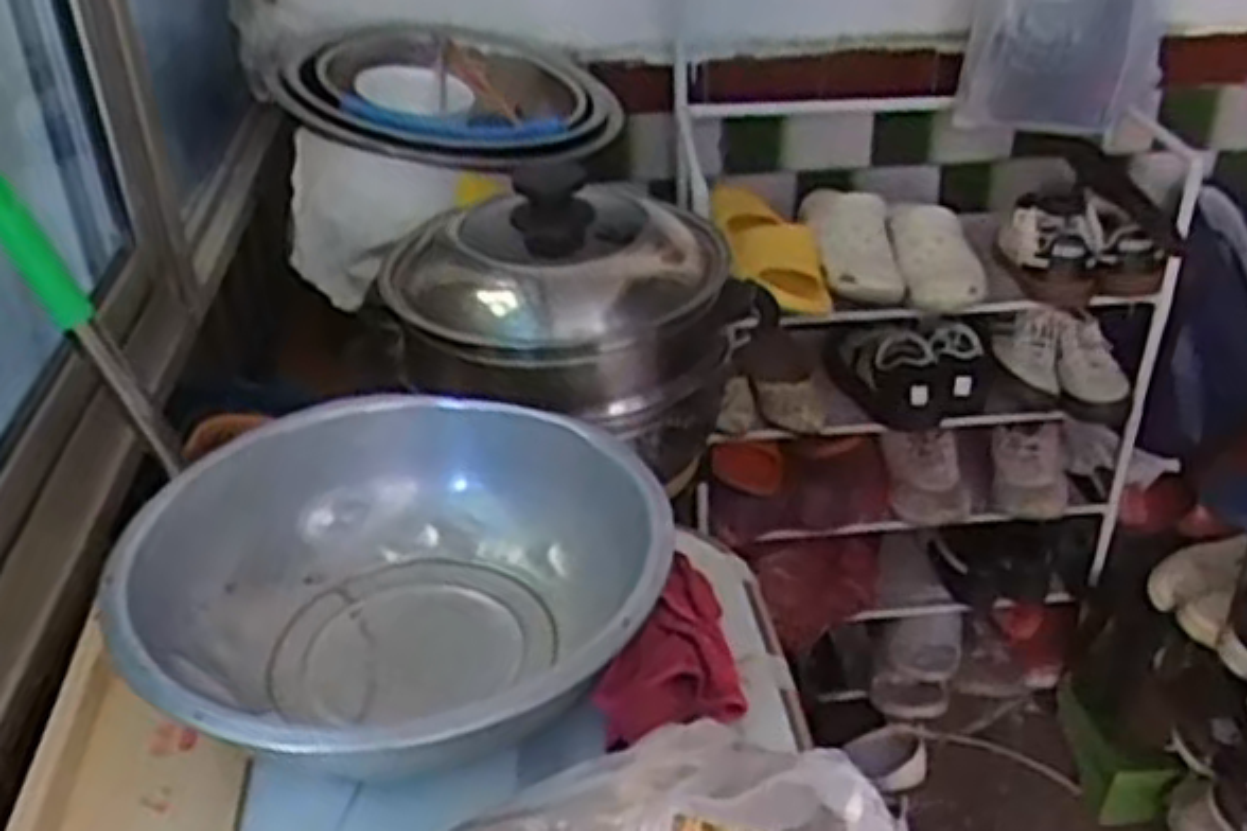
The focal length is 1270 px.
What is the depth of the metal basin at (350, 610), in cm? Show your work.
Edges: (98, 585), (660, 585)
Actual size ≈ 35.5 cm
Apparent size = 660 − 98 = 562 px
Depth = focal length × actual size / apparent size = 1270 × 35.5 / 562 = 80.2 cm
